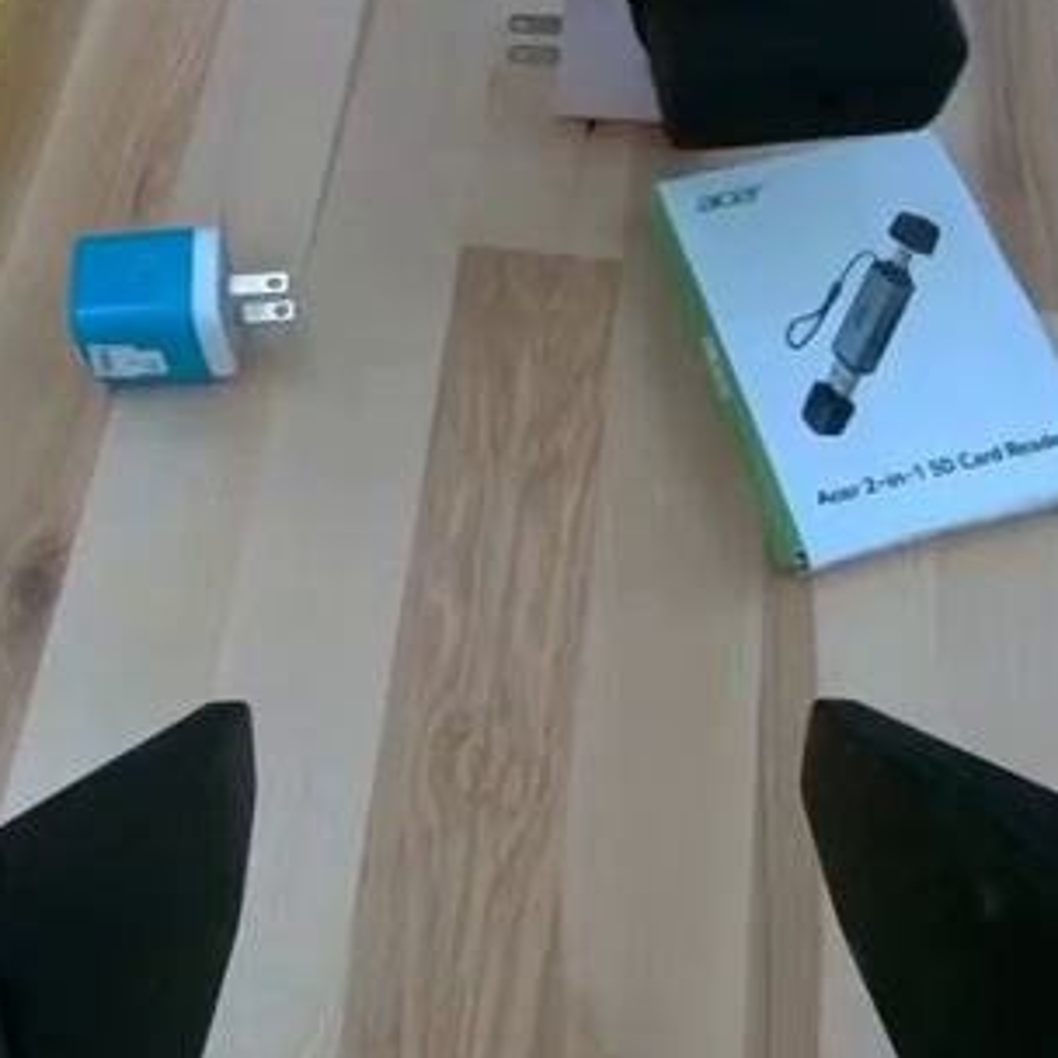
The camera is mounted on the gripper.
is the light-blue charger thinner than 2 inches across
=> yes
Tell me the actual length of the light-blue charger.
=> 2.3 inches
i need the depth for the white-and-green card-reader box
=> 11.8 inches
